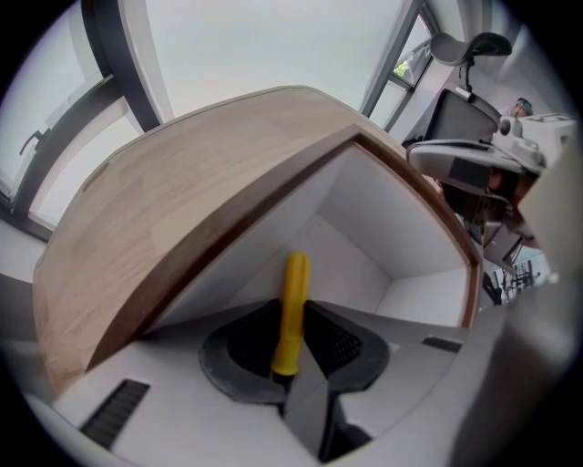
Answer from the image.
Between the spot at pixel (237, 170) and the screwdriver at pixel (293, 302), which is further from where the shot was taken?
spot at pixel (237, 170)

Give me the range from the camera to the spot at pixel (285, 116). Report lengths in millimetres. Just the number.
227

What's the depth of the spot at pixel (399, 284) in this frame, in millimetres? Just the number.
111

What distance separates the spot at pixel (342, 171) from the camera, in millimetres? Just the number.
89

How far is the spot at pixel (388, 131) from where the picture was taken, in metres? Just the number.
1.458

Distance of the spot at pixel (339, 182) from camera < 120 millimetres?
yes

